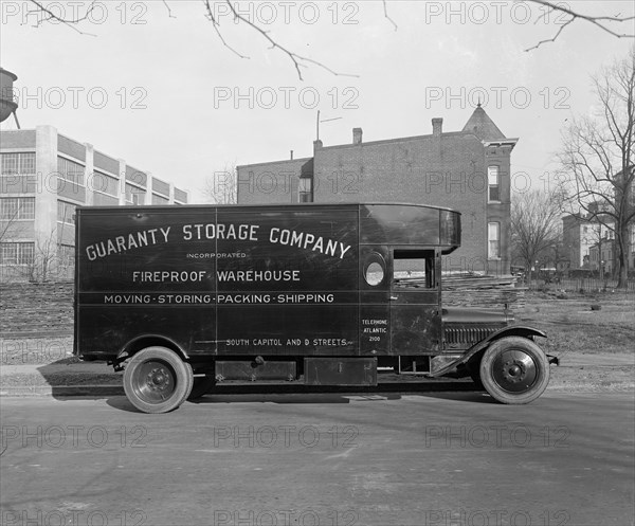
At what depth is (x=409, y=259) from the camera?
392 inches

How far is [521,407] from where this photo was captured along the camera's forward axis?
30.6ft

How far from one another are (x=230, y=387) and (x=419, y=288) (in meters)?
4.06

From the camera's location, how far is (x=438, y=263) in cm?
932

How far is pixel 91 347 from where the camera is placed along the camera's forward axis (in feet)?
31.4

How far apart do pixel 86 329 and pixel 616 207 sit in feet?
152

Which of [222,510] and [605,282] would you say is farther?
[605,282]

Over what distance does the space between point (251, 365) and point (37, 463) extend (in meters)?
3.65

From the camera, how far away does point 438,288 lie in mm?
9414

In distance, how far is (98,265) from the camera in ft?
31.4

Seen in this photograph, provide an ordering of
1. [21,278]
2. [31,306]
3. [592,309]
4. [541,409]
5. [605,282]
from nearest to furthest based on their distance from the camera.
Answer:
[541,409], [31,306], [592,309], [21,278], [605,282]

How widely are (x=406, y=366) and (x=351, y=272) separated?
174 cm

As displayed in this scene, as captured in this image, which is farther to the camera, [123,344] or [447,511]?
[123,344]

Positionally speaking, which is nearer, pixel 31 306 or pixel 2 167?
pixel 31 306

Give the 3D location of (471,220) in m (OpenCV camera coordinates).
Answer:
(9.53, -2.62, 39.12)

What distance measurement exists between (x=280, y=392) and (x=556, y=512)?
6494 mm

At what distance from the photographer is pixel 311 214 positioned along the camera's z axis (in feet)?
30.7

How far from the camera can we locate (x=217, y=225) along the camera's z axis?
9.44m

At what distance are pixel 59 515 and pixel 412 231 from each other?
6.11 meters

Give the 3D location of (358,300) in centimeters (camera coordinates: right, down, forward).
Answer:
(60, 55, 938)

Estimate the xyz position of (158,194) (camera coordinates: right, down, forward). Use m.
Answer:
(-17.57, -7.59, 69.69)

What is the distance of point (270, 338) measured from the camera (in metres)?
9.42

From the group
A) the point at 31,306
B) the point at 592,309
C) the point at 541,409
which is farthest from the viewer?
the point at 592,309
